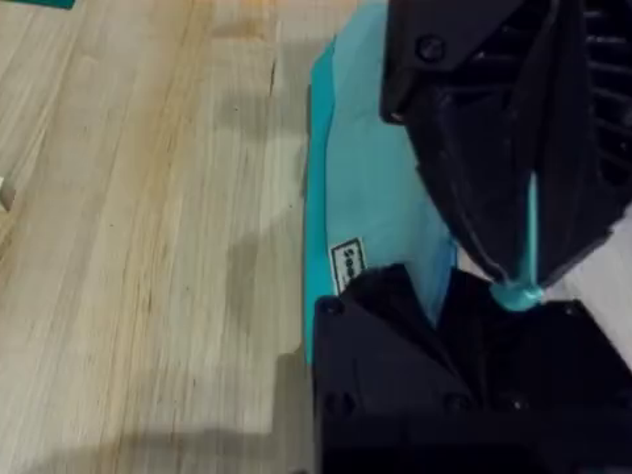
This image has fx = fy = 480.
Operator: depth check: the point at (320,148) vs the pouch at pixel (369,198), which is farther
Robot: I'd go with the point at (320,148).
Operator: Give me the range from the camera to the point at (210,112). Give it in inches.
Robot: The depth is 12.4 in.
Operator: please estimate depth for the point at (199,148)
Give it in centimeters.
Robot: Estimated at 30.1 cm.
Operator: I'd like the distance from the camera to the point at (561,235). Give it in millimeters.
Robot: The point at (561,235) sits about 163 mm away.
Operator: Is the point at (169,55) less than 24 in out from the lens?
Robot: Yes
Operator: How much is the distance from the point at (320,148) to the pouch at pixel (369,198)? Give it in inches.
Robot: Around 3.7 in.
